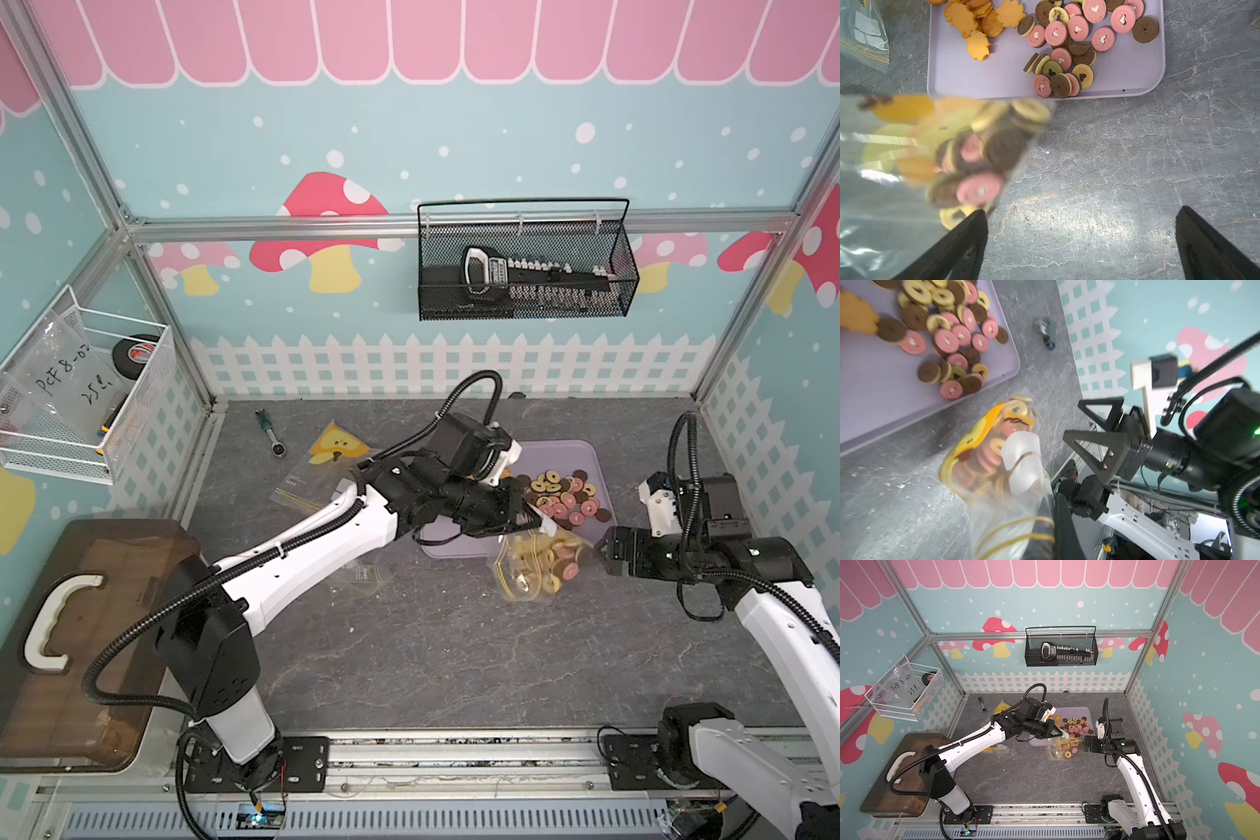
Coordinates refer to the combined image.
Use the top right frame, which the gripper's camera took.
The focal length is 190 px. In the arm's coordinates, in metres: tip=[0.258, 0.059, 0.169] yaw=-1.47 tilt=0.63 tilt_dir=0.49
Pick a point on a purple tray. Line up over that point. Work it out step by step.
Purple tray: pixel (994, 78)
Where the gripper would land: (1111, 172)
Offset right in the picture ≈ -0.187 m
Offset up in the picture ≈ 0.129 m
Picture right, in the arm's axes = (cos(yaw), sin(yaw)) = (cos(-1.47), sin(-1.47)) = (0.101, -0.995)
Picture up, in the arm's axes = (-sin(yaw), cos(yaw)) = (0.995, 0.101)
Move = offset right × picture right + offset up × picture up = -0.187 × (0.101, -0.995) + 0.129 × (0.995, 0.101) = (0.109, 0.199) m
Goal = tip + move = (0.258, 0.059) + (0.109, 0.199) = (0.367, 0.258) m
Distance to move = √(0.109² + 0.199²) = 0.227 m
Lined up before moving (within 0.02 m)? 0.227 ≥ 0.02, so no
